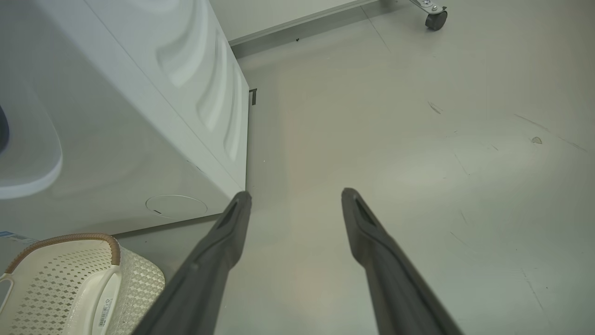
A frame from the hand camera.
Which lies at a shorter distance from the camera: the cream basket located at (55, 279) or the caster wheel located at (436, 19)? The closer one is the cream basket.
In terms of distance to the camera, which is greater: the point at (251, 134) or the point at (344, 249)? The point at (251, 134) is the more distant one.
How long would a straight line from the point at (251, 134) to the cream basket located at (55, 279) be? Roughly 21.2 inches.
